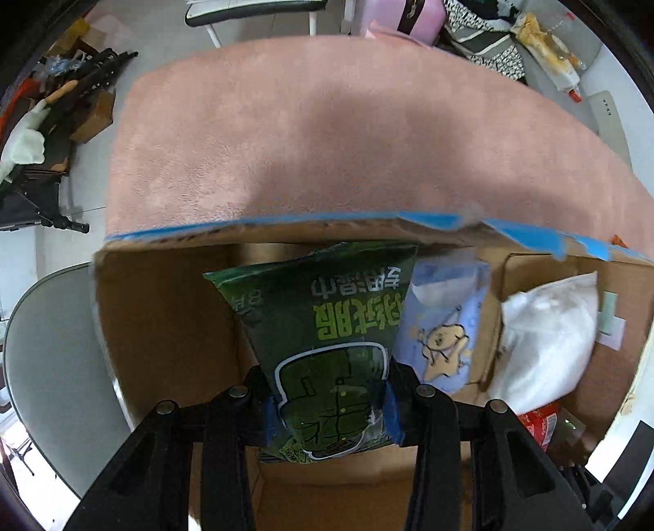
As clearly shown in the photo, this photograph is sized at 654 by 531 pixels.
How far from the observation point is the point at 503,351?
15.3cm

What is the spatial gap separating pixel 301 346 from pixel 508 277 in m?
0.173

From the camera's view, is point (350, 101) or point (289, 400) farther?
point (350, 101)

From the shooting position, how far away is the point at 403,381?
0.085 metres

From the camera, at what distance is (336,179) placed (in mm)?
156

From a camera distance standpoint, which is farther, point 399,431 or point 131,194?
point 131,194

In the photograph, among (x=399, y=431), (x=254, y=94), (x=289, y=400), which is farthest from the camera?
(x=254, y=94)

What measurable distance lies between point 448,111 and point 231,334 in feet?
0.750

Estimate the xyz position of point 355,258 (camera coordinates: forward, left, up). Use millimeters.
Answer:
(77, -8, 6)

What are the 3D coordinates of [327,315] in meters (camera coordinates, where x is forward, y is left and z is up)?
(0.079, 0.001, -0.012)

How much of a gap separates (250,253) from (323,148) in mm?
85

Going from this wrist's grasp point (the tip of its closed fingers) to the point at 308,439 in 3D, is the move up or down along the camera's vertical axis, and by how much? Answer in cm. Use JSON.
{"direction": "down", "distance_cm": 3.4}

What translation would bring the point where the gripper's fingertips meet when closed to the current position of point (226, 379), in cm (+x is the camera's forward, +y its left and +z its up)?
(1.3, 6.6, -3.1)

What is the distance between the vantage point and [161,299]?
8.4 cm

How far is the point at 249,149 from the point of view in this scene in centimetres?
15.1

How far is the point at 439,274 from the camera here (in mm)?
121

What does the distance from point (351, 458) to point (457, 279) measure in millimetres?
184

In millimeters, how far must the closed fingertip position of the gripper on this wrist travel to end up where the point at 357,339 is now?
51

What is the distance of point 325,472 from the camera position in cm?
19.0

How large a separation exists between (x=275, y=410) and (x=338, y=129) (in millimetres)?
167

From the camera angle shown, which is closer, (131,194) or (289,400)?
(289,400)

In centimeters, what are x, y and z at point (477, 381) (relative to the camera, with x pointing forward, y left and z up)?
(17.9, -13.0, -9.1)

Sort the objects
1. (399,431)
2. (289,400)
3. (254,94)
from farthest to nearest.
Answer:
(254,94)
(289,400)
(399,431)

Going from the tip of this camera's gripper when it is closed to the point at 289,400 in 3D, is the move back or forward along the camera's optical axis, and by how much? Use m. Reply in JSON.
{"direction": "back", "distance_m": 0.046}

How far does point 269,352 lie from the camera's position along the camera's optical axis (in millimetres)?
79

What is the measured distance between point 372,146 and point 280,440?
0.590 feet

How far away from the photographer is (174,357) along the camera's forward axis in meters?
0.092
